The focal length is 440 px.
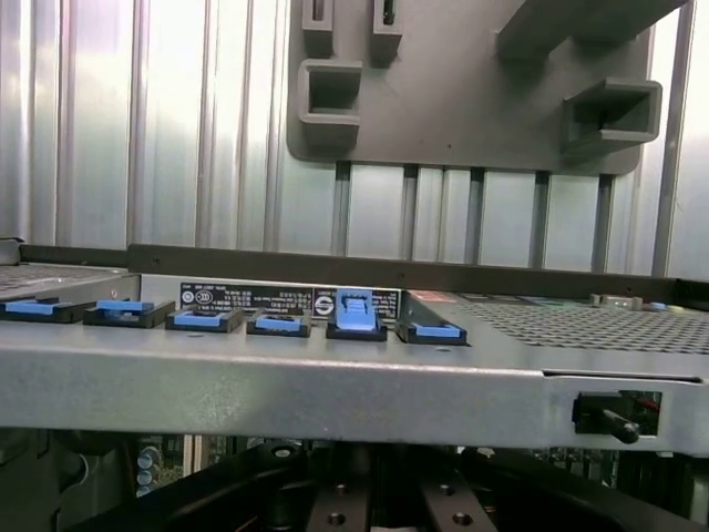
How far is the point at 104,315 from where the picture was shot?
0.108m

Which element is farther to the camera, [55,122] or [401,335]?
[55,122]

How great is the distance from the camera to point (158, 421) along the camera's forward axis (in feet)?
0.288

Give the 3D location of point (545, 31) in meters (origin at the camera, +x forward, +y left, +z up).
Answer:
(0.220, -0.098, 0.122)

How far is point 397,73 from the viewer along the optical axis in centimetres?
24.6

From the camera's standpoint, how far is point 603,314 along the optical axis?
0.643ft

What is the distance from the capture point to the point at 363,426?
0.090 m

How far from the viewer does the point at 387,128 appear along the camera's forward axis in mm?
248

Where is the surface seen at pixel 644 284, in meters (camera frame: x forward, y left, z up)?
(0.249, -0.167, -0.008)

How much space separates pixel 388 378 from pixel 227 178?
0.637 ft

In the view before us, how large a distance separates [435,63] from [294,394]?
0.726 feet

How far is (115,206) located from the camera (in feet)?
0.811

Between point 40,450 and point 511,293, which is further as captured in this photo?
point 511,293

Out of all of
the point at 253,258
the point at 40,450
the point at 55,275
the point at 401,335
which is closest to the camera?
the point at 401,335

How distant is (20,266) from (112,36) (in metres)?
0.136

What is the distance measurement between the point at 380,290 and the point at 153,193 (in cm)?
14.1

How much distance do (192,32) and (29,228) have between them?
0.474ft

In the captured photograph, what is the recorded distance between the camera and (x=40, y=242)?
245 millimetres

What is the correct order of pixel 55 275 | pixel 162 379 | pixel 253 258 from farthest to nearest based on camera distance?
pixel 253 258, pixel 55 275, pixel 162 379

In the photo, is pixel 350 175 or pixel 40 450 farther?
pixel 350 175

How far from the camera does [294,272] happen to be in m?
0.241

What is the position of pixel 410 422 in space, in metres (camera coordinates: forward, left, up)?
(0.090, -0.012, -0.031)

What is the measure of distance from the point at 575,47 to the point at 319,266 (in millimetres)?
195
